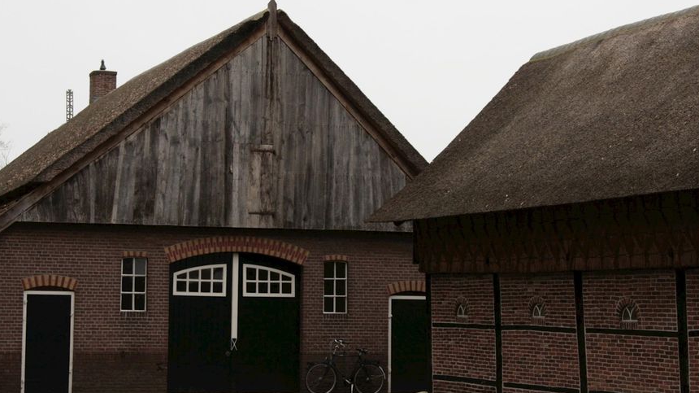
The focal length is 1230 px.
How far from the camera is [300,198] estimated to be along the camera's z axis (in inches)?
947

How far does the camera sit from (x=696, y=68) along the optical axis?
17324 mm

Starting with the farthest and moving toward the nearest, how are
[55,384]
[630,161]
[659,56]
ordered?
[55,384] > [659,56] > [630,161]

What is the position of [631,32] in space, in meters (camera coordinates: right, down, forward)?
(4.72, -2.75, 20.58)

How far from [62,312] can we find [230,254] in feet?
11.1

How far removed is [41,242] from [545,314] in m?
9.34

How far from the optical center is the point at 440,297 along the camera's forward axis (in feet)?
66.1

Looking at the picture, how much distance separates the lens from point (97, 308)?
22.4 meters

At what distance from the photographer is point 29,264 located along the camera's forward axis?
2190 cm

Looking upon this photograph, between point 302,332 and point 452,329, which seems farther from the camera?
point 302,332

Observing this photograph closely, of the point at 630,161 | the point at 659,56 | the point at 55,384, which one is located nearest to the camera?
the point at 630,161

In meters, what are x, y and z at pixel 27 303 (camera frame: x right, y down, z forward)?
(-5.72, 1.91, 21.94)

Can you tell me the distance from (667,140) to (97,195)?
10863mm

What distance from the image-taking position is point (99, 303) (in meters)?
22.4

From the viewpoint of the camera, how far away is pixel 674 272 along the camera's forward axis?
15.6 m

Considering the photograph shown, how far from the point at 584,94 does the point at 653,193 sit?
4.82 m

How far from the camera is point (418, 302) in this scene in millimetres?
25111

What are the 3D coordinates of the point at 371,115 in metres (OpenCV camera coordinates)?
(0.43, -1.62, 24.52)

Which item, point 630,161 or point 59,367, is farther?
point 59,367

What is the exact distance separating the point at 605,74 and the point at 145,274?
917cm

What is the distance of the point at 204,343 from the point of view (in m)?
23.4

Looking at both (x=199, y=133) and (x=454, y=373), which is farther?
(x=199, y=133)

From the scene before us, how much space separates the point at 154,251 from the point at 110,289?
3.50ft
